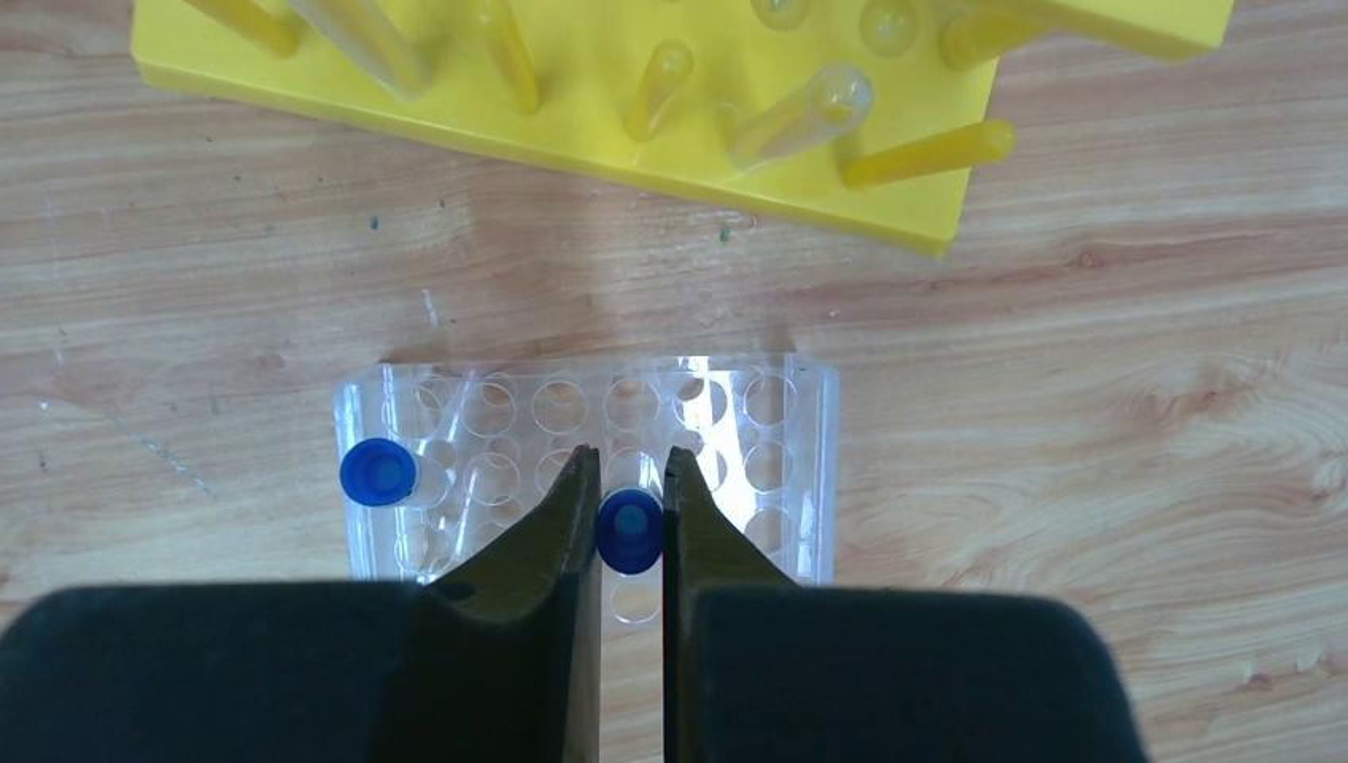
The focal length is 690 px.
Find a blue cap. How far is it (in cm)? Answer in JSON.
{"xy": [377, 461], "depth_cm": 13.2}
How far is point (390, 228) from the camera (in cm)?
19.9
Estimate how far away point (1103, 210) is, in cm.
22.3
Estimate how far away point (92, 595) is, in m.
0.03
